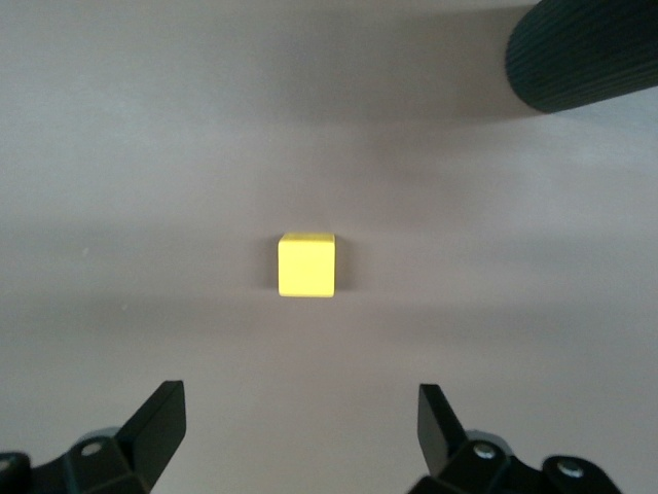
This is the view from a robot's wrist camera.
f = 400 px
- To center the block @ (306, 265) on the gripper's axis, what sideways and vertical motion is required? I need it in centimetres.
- Go 0.9cm left and 2.4cm up.
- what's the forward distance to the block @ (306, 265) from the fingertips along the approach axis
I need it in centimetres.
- The block @ (306, 265) is 18.9cm ahead.
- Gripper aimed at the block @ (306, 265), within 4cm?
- Yep
